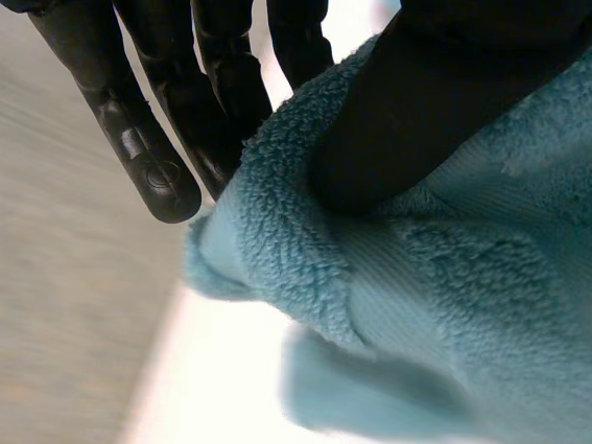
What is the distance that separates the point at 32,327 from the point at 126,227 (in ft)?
0.55

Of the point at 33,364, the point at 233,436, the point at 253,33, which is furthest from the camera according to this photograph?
the point at 253,33

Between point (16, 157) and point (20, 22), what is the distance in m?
0.17

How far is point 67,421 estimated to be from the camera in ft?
1.67

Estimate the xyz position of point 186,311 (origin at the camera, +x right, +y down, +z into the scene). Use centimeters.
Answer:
(-13.9, 11.4, 51.8)

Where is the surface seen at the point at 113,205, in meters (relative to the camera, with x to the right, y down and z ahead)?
(-0.250, -0.023, 0.549)

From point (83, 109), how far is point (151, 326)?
1.021 feet

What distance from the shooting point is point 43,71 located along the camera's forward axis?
0.51m

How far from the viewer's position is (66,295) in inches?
20.26

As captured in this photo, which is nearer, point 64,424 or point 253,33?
point 64,424

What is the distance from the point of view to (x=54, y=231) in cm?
51.1

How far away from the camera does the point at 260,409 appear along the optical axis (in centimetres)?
31.0

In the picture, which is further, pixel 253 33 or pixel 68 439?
pixel 253 33

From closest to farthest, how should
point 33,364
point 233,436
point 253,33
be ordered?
point 233,436
point 33,364
point 253,33

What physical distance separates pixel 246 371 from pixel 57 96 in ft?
1.42

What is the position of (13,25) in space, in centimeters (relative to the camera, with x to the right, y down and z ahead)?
(-35.6, -24.7, 49.5)

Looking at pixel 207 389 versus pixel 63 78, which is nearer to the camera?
pixel 207 389

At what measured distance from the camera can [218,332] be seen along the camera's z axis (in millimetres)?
418

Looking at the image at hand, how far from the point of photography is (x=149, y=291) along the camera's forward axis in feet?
1.87

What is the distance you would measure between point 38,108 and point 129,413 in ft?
1.37

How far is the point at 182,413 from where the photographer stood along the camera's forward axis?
41.7 cm

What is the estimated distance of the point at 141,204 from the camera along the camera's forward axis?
56.9 cm

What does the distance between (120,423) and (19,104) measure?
1.424ft
